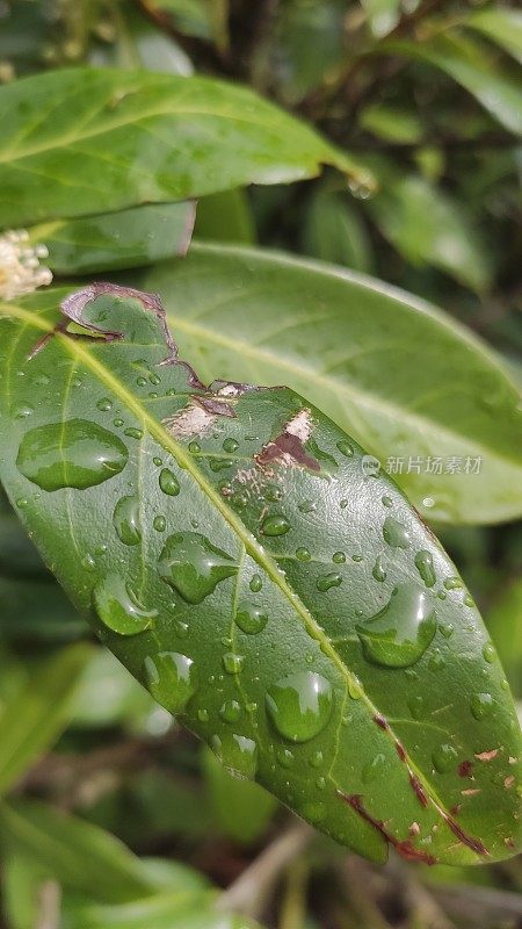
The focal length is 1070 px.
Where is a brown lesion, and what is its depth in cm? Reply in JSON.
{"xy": [104, 335], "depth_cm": 15.6}
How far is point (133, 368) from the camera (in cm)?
15.3
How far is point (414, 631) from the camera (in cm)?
13.8
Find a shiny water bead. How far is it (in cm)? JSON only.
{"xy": [71, 455], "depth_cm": 14.2}
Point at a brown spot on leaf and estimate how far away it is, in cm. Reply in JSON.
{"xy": [391, 839], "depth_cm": 14.0}
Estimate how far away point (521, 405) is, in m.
0.185
